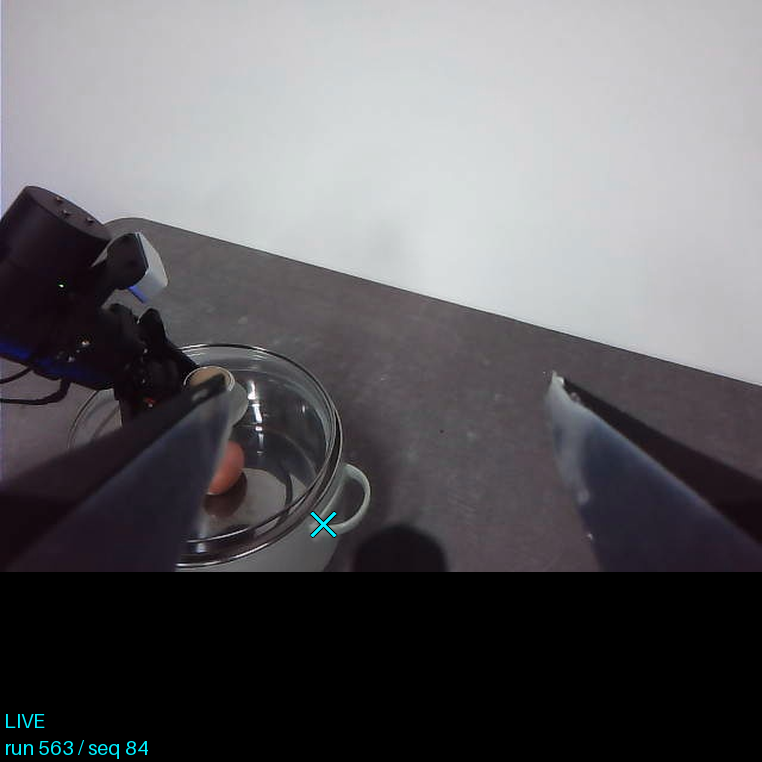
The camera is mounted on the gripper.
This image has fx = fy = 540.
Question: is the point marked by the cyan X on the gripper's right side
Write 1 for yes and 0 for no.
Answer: 0

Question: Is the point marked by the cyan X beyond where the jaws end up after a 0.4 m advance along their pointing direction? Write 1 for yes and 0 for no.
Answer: 0

